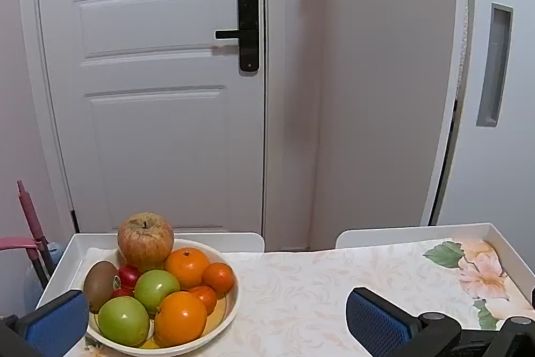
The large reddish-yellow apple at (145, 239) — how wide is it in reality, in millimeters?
69

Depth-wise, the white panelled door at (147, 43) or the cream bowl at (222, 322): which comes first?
cream bowl

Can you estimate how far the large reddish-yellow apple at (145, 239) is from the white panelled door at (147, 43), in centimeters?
95.6

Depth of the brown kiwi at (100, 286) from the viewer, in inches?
17.5

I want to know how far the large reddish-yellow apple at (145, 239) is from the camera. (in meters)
0.469

